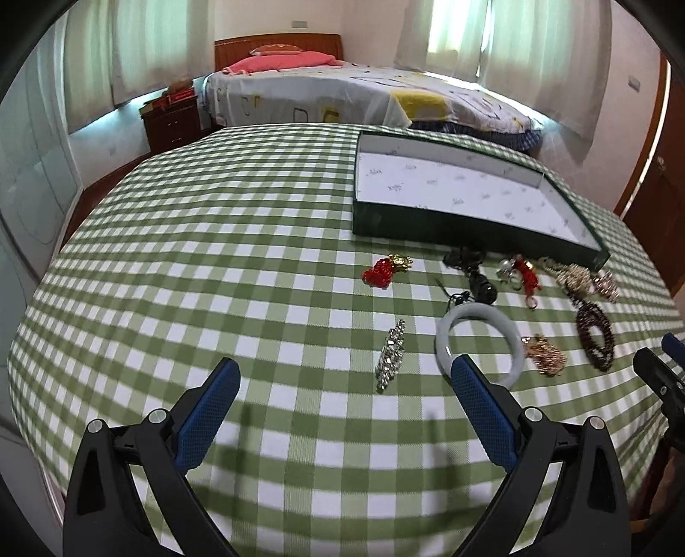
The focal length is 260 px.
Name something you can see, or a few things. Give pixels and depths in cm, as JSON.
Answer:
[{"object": "rhinestone clip", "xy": [390, 356], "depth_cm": 15.7}, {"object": "table", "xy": [214, 240], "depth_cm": 22.0}]

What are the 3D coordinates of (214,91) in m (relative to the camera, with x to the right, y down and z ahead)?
(-0.958, -1.417, 1.334)

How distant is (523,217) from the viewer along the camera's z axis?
0.927 ft

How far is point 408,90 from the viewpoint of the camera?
56.5cm

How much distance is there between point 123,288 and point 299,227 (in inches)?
7.11

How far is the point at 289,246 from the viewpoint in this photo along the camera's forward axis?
0.217 meters

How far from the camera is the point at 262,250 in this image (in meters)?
0.214

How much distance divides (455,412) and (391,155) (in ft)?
1.146

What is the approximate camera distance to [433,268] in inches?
8.28

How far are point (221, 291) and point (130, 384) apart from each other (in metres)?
0.102

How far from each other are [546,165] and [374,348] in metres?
1.944

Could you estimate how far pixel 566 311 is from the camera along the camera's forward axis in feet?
0.614

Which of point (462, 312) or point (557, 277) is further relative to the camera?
point (557, 277)

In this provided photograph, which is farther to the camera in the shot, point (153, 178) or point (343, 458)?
point (153, 178)

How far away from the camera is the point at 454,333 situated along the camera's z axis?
17.1 cm

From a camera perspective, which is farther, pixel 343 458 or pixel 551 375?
pixel 551 375

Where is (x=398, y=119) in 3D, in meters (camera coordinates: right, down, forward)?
(0.126, -0.407, 0.537)

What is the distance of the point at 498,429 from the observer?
0.214ft
